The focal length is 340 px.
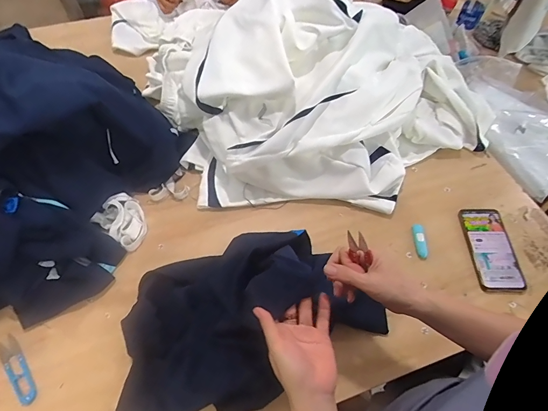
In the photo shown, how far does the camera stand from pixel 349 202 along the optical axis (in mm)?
681

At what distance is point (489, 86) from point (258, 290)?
0.77 m

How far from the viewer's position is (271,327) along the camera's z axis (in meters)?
0.40

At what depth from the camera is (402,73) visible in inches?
26.68

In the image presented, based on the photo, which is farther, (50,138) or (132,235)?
(132,235)

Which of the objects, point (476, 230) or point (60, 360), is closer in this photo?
point (60, 360)

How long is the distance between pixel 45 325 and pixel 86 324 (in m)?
0.07

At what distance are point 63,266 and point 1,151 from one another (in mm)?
204

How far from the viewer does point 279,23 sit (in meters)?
0.60

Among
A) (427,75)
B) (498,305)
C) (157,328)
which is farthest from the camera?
(427,75)

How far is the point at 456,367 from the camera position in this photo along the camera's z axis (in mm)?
583

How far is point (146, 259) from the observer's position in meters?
0.63

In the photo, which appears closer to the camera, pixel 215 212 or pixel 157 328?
pixel 157 328

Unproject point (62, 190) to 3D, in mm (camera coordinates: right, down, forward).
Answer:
(-369, -26, 594)

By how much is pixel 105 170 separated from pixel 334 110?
44.7 centimetres

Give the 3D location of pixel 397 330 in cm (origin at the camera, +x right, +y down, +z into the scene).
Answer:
(20.2, 20.4, 55.9)

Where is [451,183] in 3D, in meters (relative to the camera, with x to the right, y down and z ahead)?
(0.372, -0.047, 0.713)

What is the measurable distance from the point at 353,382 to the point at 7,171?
0.63 m

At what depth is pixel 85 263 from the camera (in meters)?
0.58

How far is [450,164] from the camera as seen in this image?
0.73 meters

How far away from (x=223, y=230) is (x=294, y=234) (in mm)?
145

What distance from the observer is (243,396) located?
481 millimetres

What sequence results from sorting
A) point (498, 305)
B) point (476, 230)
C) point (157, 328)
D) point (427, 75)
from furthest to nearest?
point (427, 75) → point (476, 230) → point (498, 305) → point (157, 328)
